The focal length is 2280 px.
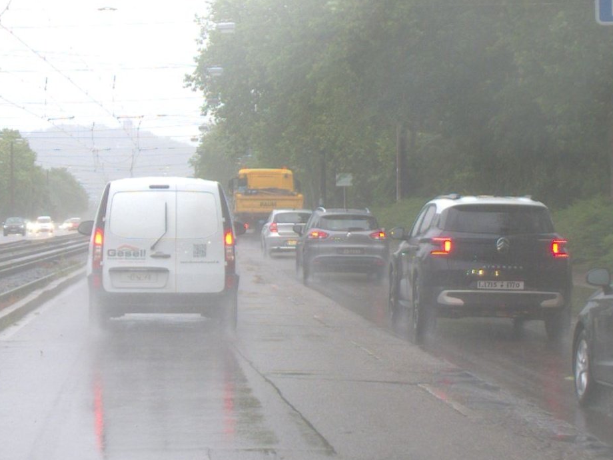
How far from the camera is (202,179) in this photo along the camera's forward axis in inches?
1004

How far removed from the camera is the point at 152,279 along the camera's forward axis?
25.4 m

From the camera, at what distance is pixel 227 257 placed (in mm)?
25447

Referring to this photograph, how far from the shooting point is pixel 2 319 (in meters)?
28.1

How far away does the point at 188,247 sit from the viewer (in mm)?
25422

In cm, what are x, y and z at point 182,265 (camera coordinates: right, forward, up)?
(-137, 2538, -39)

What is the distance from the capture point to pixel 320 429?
15.5m

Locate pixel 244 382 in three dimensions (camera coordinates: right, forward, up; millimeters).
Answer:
(-688, 25396, -1679)

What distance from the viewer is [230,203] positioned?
2553 centimetres

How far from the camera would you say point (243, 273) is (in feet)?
83.6

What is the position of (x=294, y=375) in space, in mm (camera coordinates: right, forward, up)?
(-102, 20176, -1276)

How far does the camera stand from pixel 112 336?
2519cm
